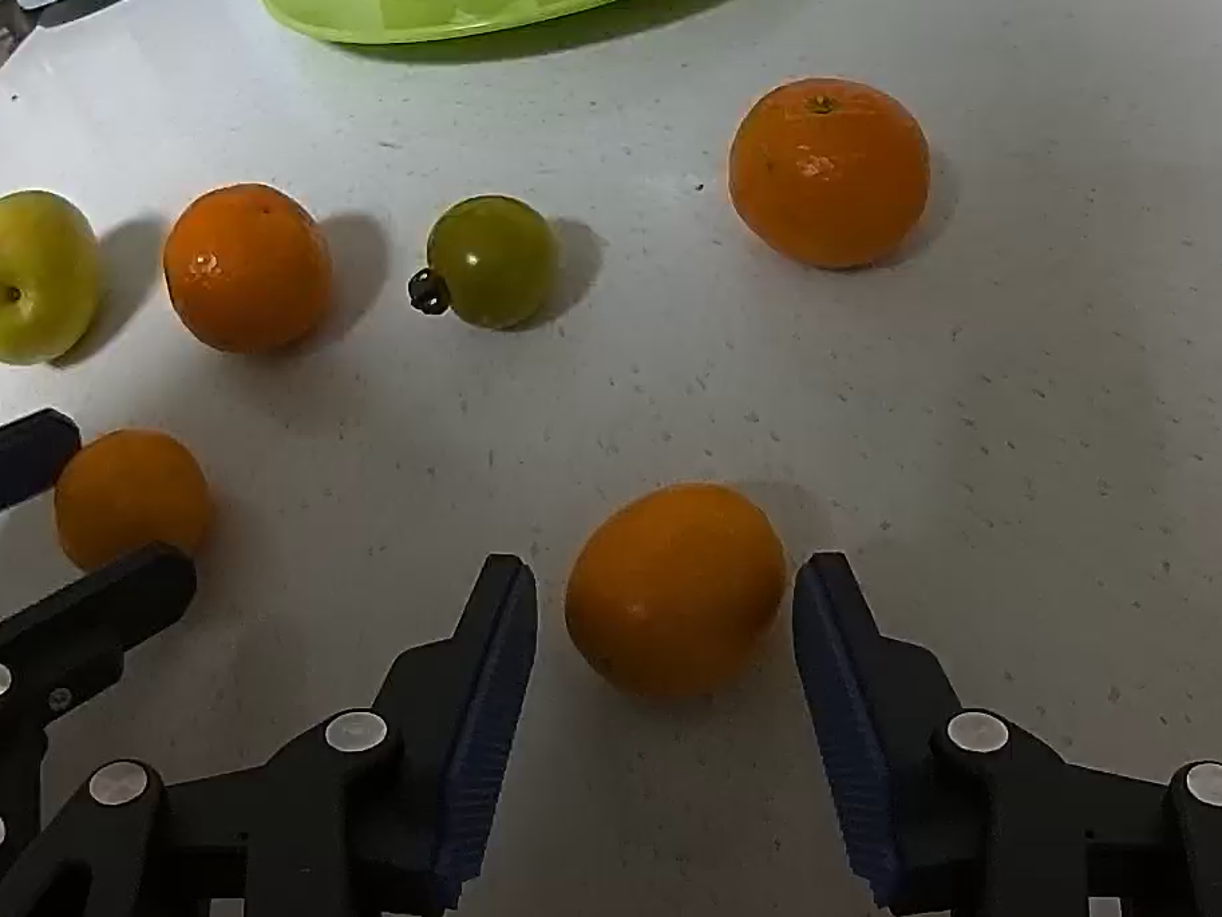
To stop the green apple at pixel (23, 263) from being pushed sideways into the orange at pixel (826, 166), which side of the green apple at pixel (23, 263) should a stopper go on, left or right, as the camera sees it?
right

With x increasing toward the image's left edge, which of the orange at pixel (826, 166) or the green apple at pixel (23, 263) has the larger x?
the green apple

